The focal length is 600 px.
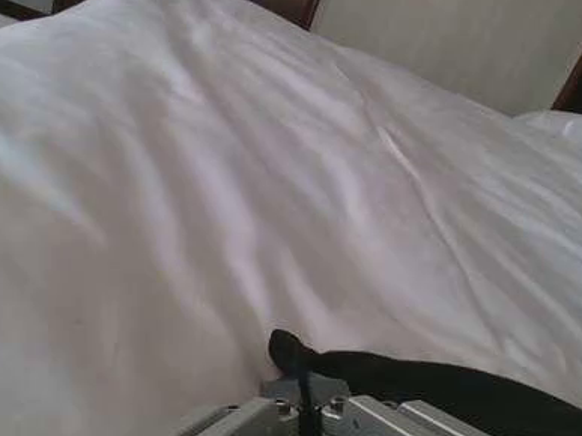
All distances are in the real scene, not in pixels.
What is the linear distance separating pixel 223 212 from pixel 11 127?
0.115 metres

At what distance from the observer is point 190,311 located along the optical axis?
221 mm

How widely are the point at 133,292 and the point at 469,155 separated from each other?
0.588m

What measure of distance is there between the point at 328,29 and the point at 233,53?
2.721m

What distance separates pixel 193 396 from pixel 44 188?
12.4 cm

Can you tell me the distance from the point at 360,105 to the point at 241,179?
1.140 ft

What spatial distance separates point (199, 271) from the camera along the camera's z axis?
9.89 inches

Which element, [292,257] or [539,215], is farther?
[539,215]

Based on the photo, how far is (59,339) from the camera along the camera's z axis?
0.174 m

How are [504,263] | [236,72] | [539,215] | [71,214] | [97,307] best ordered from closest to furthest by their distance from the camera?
[97,307], [71,214], [504,263], [539,215], [236,72]

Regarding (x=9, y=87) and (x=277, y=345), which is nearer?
(x=277, y=345)

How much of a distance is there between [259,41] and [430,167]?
0.427 m

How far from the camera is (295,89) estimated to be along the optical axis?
69.2 centimetres

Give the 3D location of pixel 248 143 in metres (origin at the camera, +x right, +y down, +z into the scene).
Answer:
(-0.031, -0.054, 0.438)

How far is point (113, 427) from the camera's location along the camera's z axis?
15.4 cm

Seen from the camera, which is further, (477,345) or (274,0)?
(274,0)

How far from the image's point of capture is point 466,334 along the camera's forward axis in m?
0.296

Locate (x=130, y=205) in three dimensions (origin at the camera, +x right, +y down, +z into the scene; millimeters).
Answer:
(-76, -6, 278)

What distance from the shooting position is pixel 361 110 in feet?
2.175

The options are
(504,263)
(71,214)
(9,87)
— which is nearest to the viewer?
(71,214)

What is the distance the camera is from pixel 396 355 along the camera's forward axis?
0.827 feet

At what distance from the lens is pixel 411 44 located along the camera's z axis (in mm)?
3417

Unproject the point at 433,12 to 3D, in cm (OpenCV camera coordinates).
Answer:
(78.4, -112.6, 336.0)
